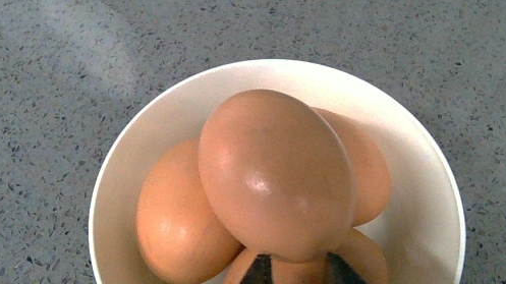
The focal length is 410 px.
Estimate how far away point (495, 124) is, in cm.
19.9
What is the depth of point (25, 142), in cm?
19.6
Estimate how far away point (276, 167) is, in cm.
10.0
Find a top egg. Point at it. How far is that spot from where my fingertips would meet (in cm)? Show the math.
Where the fingertips would meet: at (288, 266), depth ~ 10.0 cm
Top egg: at (274, 165), depth ~ 10.1 cm
Forward = object depth - fingertip depth = 10.1 - 10.0 = 0.1 cm
Right of the fingertips ~ -0.4 cm
Down from the fingertips ~ -2.5 cm
Total distance = sqrt(forward**2 + right**2 + down**2) = sqrt(0.1**2 + (-0.4)**2 + (-2.5)**2) = 2.5 cm
